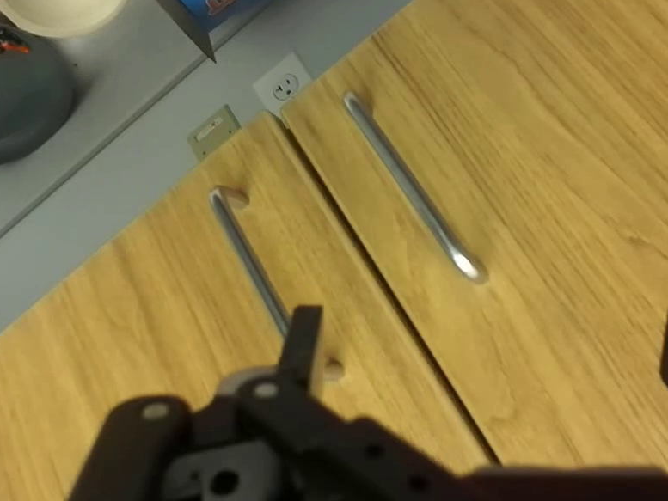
> Estimate the distance between the camera and the metal handle at <408, 182>.
[a] 293 millimeters
[b] 588 millimeters
[c] 73 millimeters
[d] 146 millimeters
a
> Estimate the distance between the camera and the surface at <560, 129>.
[a] 279 millimeters
[b] 595 millimeters
a
> Estimate the distance between the camera and the surface at <294, 237>.
[a] 593 millimeters
[b] 1096 millimeters
[c] 173 millimeters
[d] 321 millimeters
d
> Estimate the distance between the camera and the surface at <596, 85>.
[a] 277 millimeters
[b] 183 millimeters
a
